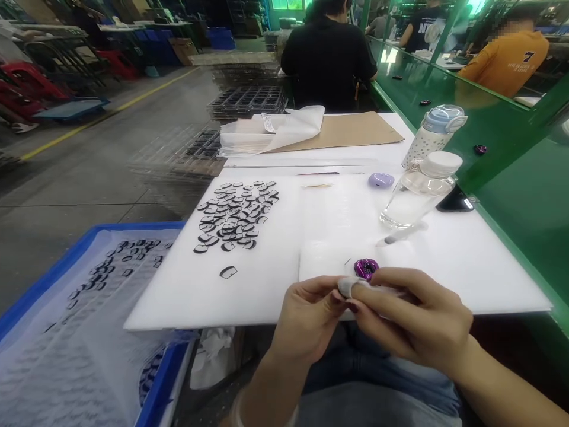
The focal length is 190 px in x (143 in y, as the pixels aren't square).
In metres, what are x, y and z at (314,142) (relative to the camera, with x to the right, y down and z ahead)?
(0.100, -0.301, 0.593)

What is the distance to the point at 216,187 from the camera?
18.89 inches

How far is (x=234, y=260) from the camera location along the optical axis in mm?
334

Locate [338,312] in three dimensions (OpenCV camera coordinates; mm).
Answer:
(50, 122, 168)

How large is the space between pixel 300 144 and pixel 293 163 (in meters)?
0.122

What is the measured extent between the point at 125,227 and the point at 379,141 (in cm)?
86.9

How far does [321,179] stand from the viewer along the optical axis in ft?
1.452

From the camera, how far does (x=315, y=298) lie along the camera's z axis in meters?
0.191

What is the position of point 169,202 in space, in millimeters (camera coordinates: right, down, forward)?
(-560, -77, 1123)

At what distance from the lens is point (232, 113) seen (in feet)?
3.829

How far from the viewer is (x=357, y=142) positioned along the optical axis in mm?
562

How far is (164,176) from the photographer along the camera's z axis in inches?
39.42

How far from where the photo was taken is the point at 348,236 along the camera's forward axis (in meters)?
0.316

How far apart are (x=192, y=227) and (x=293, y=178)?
24.6cm

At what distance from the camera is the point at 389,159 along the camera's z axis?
0.490 meters
